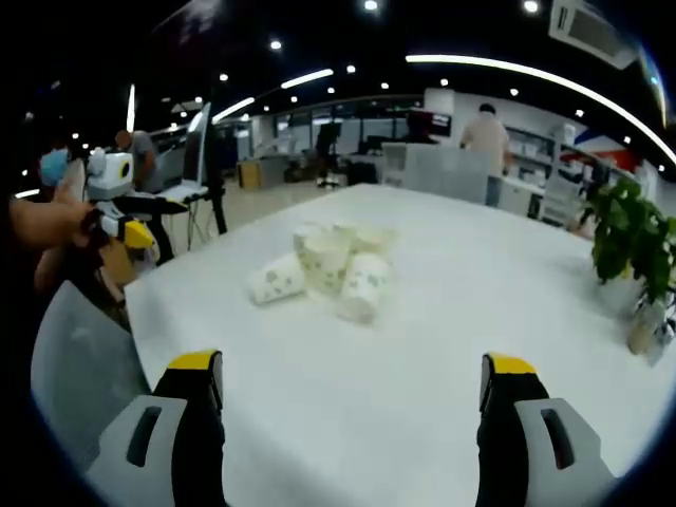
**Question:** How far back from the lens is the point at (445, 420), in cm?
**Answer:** 16.9 centimeters

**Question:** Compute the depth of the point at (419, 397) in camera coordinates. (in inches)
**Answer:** 7.8 inches

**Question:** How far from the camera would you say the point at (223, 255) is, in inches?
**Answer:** 19.3 inches

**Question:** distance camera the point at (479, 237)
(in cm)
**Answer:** 58.1 centimeters

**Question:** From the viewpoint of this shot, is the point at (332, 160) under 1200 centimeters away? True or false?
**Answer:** True

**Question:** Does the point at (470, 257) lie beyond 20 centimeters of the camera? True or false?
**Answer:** True

